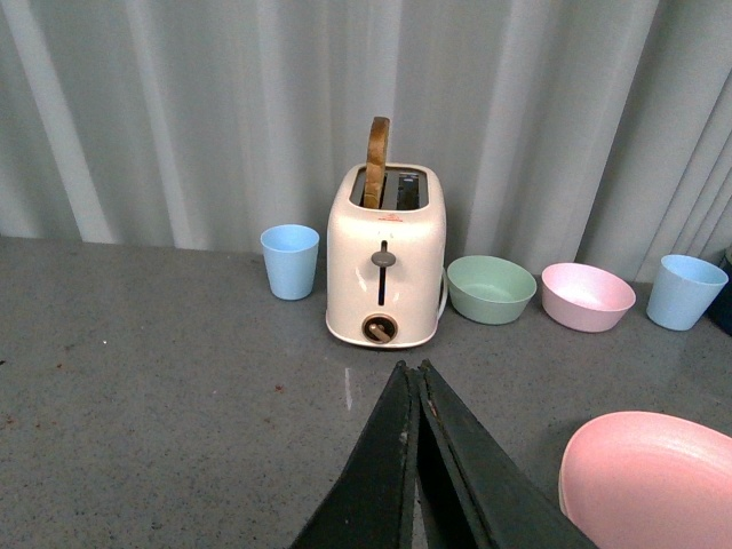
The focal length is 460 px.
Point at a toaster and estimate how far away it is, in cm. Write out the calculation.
Pixel: (387, 288)
Endpoints: (327, 255), (443, 255)
Apparent size = 443 - 327 = 116 px
True size ~ 12.4 cm
Distance from the camera = focal length * true size / apparent size = 460 * 12.4 / 116 = 49.2 cm
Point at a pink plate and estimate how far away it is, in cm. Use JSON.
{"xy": [644, 475], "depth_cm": 40.7}
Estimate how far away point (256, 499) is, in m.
0.381
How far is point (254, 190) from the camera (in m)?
0.697
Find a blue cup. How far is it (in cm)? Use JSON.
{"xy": [283, 254], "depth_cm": 59.3}
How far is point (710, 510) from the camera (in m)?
0.383
